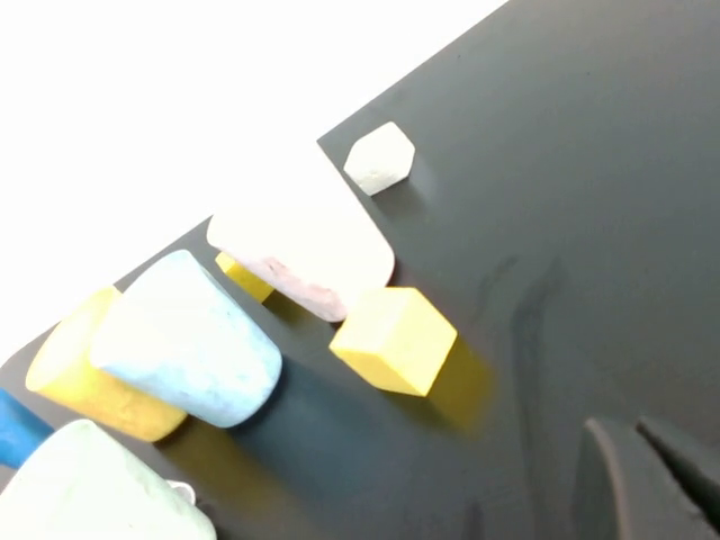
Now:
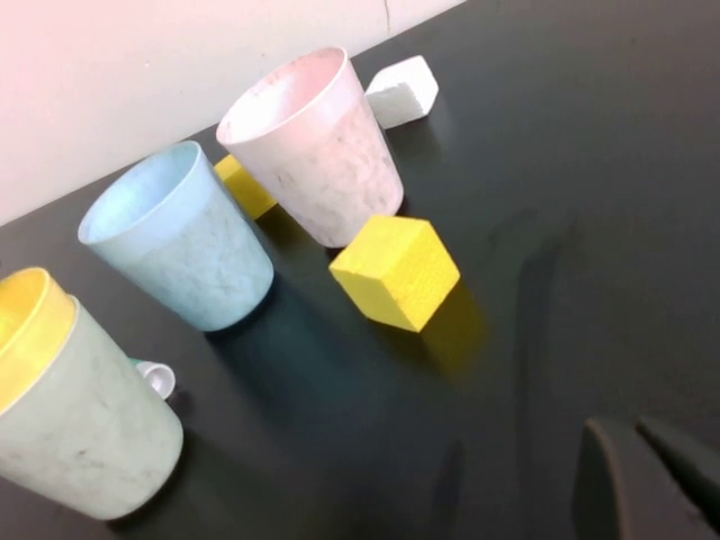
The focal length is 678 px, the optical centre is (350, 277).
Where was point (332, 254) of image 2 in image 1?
[335, 328]
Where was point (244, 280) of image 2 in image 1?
[258, 366]
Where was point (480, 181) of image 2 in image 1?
[464, 235]
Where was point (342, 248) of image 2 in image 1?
[342, 322]
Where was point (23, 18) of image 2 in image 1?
[23, 145]
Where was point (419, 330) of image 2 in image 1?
[425, 393]
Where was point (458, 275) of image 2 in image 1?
[455, 333]
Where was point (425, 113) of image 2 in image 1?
[405, 174]
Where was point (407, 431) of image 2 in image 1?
[427, 498]
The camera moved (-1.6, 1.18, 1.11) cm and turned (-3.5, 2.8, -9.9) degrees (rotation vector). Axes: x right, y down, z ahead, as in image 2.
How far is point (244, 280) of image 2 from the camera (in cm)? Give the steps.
Same point in image 1: (258, 366)
Lens distortion: small
With the camera's turn undone = (258, 366) rotated by (3.5, -2.8, 9.9) degrees = (214, 305)
Shift in x = 214 - 244 = -30 px
Pixels from centre = 214 - 350 = -136 px
Depth = (focal length × move right - pixels from centre × move ahead) / shift = (678 × (-1.6) - (-136) × 1.11) / (-30) = (-1084.8 - (-150.96)) / (-30) = -933.84 / (-30) = 31.1 cm
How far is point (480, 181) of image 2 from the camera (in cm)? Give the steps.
Same point in image 1: (464, 235)
Lens distortion: small
With the camera's turn undone = (464, 235) rotated by (3.5, -2.8, 9.9) degrees = (440, 211)
Shift in x = 440 - 480 = -40 px
Pixels from centre = 440 - 350 = 90 px
Depth = (focal length × move right - pixels from centre × move ahead) / shift = (678 × (-1.6) - 90 × 1.11) / (-40) = (-1084.8 - 99.9) / (-40) = -1184.7 / (-40) = 29.6 cm
